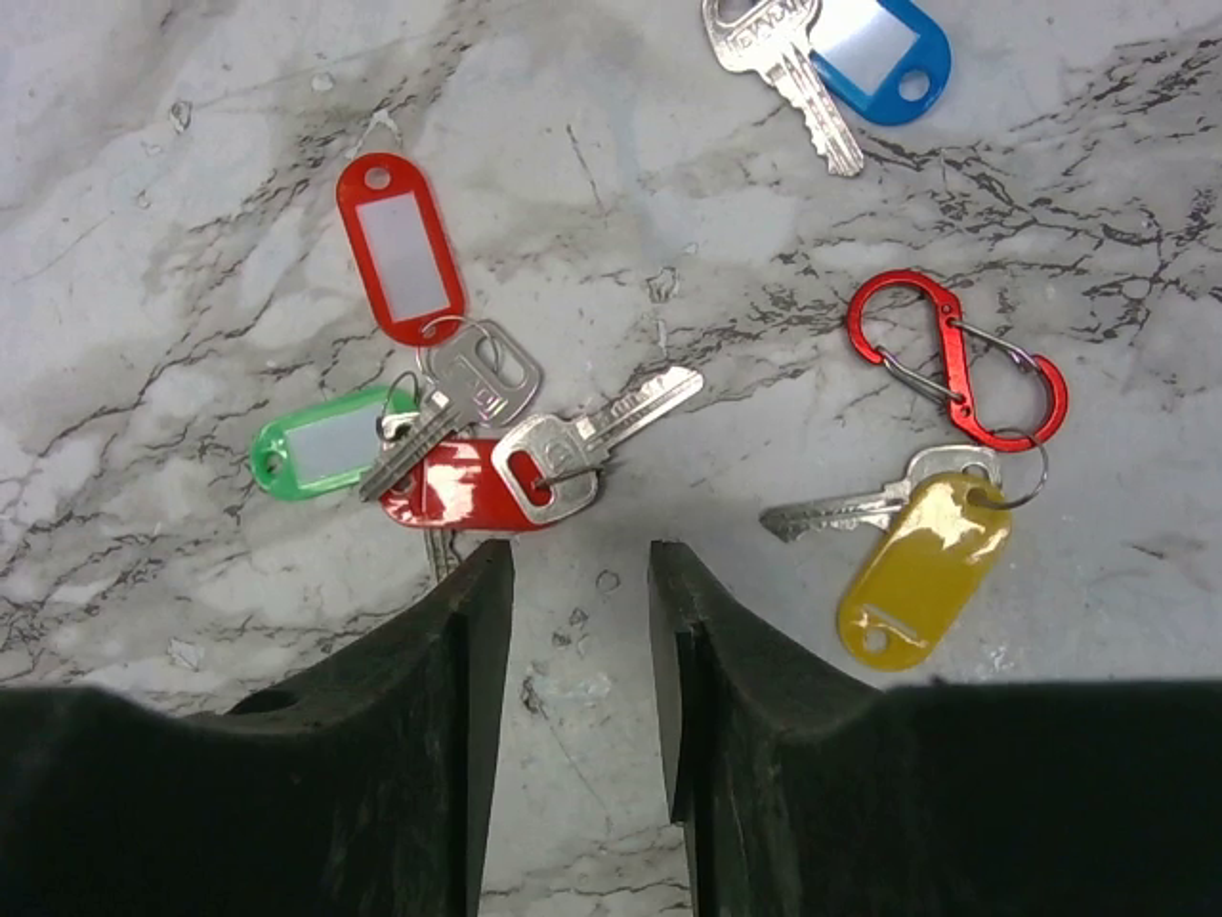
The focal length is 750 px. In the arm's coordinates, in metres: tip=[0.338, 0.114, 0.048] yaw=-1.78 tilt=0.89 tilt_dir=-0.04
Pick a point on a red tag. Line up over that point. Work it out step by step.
Red tag: at (388, 209)
Spot straight below the gripper: (612, 536)
Error right in the image ~ -0.053 m
Error up in the image ~ 0.080 m
Image right, in the arm's axes = (cos(yaw), sin(yaw)) = (cos(-1.78), sin(-1.78)) = (-0.208, -0.978)
Image up, in the arm's axes = (-sin(yaw), cos(yaw)) = (0.978, -0.208)
Move = error right * image right + error up * image up = -0.053 * (-0.208, -0.978) + 0.080 * (0.978, -0.208) = (0.089, 0.035) m
Goal = tip + move = (0.338, 0.114) + (0.089, 0.035) = (0.427, 0.149) m
Distance to move = sqrt(0.089**2 + 0.035**2) = 0.096 m
Lined up to begin with (within 0.02 m)? 0.096 >= 0.02, so no
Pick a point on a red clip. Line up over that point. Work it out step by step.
Red clip: at (961, 402)
Spot straight below the gripper: (612, 536)
Error right in the image ~ 0.078 m
Error up in the image ~ 0.030 m
Image right, in the arm's axes = (cos(yaw), sin(yaw)) = (cos(-1.78), sin(-1.78)) = (-0.208, -0.978)
Image up, in the arm's axes = (-sin(yaw), cos(yaw)) = (0.978, -0.208)
Move = error right * image right + error up * image up = 0.078 * (-0.208, -0.978) + 0.030 * (0.978, -0.208) = (0.013, -0.083) m
Goal = tip + move = (0.338, 0.114) + (0.013, -0.083) = (0.351, 0.031) m
Distance to move = sqrt(0.013**2 + (-0.083)**2) = 0.084 m
Lined up to begin with (within 0.02 m)? 0.084 >= 0.02, so no
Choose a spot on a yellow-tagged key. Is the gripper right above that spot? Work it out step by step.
Yellow-tagged key: at (944, 543)
Spot straight below the gripper: (612, 536)
Error right in the image ~ 0.075 m
Error up in the image ~ 0.000 m
Image right, in the arm's axes = (cos(yaw), sin(yaw)) = (cos(-1.78), sin(-1.78)) = (-0.208, -0.978)
Image up, in the arm's axes = (-sin(yaw), cos(yaw)) = (0.978, -0.208)
Move = error right * image right + error up * image up = 0.075 * (-0.208, -0.978) + 0.000 * (0.978, -0.208) = (-0.016, -0.073) m
Goal = tip + move = (0.338, 0.114) + (-0.016, -0.073) = (0.322, 0.041) m
Distance to move = sqrt((-0.016)**2 + (-0.073)**2) = 0.075 m
Lined up (within 0.02 m)? 0.075 >= 0.02, so no
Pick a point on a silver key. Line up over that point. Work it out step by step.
Silver key: at (875, 507)
Spot straight below the gripper: (612, 536)
Error right in the image ~ 0.061 m
Error up in the image ~ 0.007 m
Image right, in the arm's axes = (cos(yaw), sin(yaw)) = (cos(-1.78), sin(-1.78)) = (-0.208, -0.978)
Image up, in the arm's axes = (-sin(yaw), cos(yaw)) = (0.978, -0.208)
Move = error right * image right + error up * image up = 0.061 * (-0.208, -0.978) + 0.007 * (0.978, -0.208) = (-0.006, -0.061) m
Goal = tip + move = (0.338, 0.114) + (-0.006, -0.061) = (0.332, 0.053) m
Distance to move = sqrt((-0.006)**2 + (-0.061)**2) = 0.061 m
Lined up to begin with (within 0.02 m)? 0.061 >= 0.02, so no
